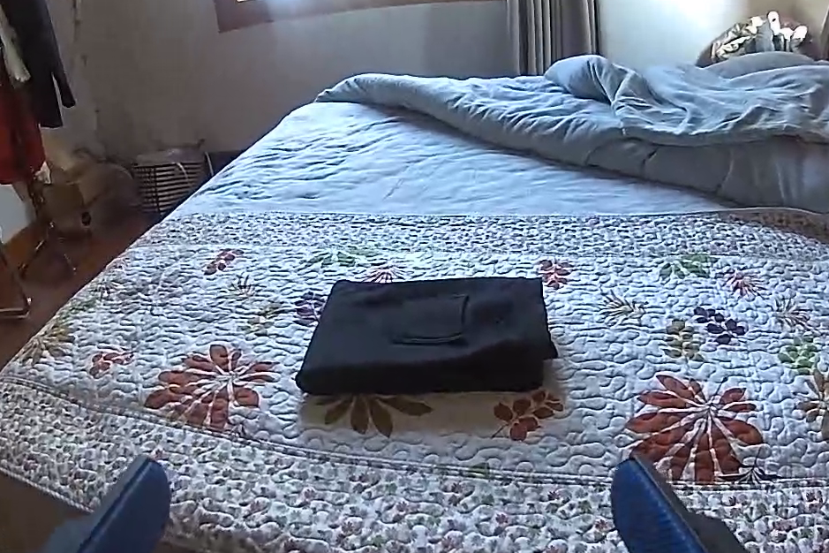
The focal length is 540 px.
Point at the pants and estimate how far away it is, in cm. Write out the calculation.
Pixel: (429, 336)
Endpoints: (310, 340), (549, 333)
Size in pixels = √((549 - 310)² + (340 - 333)²) = 239 px
True size ≈ 30.6 cm
Distance = focal length · true size / size in pixels = 540 · 30.6 / 239 = 69.1 cm
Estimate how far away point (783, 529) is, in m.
0.415
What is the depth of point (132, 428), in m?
0.647
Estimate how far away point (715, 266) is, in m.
0.801
